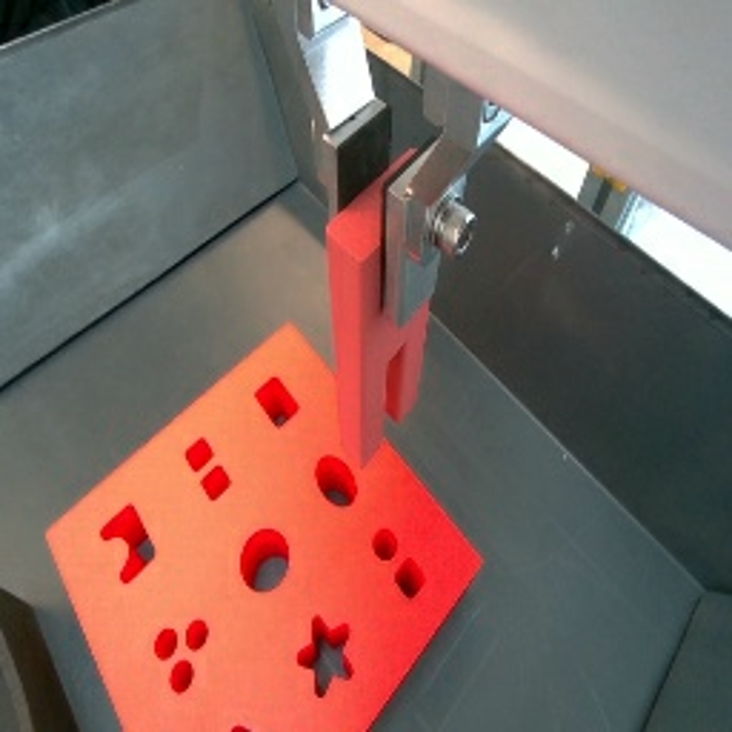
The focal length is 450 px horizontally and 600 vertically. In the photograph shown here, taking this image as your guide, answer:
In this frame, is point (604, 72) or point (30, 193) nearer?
point (604, 72)

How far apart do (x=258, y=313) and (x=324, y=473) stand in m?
0.179

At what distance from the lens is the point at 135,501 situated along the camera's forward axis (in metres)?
0.336

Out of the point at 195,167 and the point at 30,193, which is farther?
the point at 195,167

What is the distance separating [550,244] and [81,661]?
1.416 ft

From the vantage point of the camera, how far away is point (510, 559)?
37.4cm

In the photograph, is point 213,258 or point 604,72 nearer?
point 604,72

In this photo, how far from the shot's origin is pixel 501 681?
33.3 cm

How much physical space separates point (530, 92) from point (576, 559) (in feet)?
1.244

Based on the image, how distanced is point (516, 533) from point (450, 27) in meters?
0.367

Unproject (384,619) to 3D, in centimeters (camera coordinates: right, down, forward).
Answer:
(1.8, 13.0, 30.4)

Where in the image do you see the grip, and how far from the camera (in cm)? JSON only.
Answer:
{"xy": [410, 247], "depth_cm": 12.1}

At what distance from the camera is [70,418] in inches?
16.56

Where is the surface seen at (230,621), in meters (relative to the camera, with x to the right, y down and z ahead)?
(-0.087, 0.130, 0.301)

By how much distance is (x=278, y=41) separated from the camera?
1.643ft

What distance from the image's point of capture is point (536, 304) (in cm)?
38.2

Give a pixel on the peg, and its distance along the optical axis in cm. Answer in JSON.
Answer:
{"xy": [373, 358], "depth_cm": 16.2}

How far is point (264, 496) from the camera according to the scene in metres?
0.341

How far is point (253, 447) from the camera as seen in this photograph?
358 millimetres
